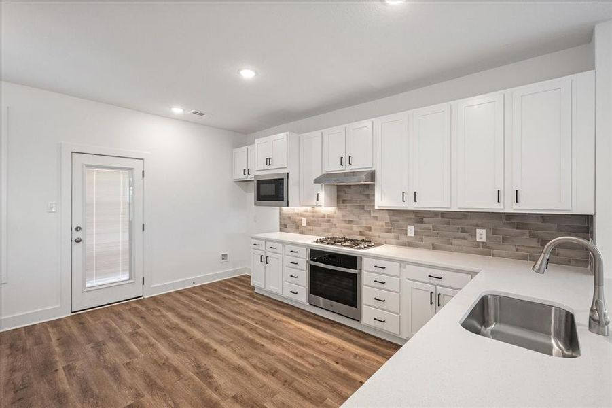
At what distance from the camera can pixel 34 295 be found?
334cm

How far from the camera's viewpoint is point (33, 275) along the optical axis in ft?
10.9

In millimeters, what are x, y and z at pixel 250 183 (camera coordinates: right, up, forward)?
(-1101, 396, 5594)

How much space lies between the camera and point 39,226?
335 centimetres

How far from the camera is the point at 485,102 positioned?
8.20 ft

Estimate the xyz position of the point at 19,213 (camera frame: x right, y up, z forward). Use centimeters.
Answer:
(-326, -11, 322)

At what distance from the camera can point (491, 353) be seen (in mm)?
1019

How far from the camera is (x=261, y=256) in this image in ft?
14.0

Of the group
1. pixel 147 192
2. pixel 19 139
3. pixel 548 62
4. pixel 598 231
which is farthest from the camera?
pixel 147 192

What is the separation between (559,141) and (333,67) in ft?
6.47

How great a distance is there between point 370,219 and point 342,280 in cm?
88

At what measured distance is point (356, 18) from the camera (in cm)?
201

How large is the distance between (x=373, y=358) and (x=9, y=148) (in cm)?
444

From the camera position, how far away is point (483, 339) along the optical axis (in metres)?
1.12

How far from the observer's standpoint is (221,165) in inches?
204

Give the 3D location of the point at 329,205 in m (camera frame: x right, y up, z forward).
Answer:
(0.33, -0.02, 3.90)

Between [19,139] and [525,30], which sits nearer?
[525,30]

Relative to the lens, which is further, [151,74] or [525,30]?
[151,74]

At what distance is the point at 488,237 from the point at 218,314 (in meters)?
3.19

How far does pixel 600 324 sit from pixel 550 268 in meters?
1.42

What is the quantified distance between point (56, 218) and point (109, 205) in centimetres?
58

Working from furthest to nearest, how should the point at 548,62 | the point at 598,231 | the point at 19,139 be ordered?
1. the point at 19,139
2. the point at 548,62
3. the point at 598,231

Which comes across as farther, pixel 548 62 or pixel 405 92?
pixel 405 92
